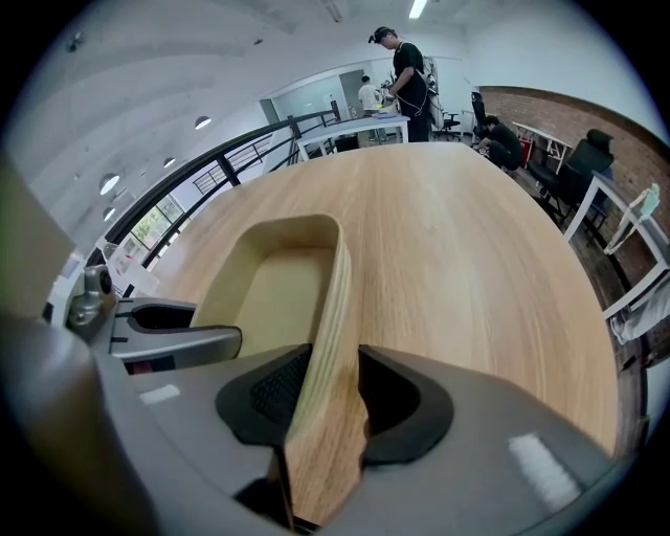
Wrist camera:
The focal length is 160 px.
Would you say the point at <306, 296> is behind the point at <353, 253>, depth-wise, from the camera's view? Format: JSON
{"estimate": false}
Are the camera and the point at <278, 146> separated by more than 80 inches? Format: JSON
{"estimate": false}
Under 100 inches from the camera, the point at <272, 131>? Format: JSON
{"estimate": true}
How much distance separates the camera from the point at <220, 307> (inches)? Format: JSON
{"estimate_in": 5.0}
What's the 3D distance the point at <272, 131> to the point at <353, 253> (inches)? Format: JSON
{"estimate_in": 71.5}
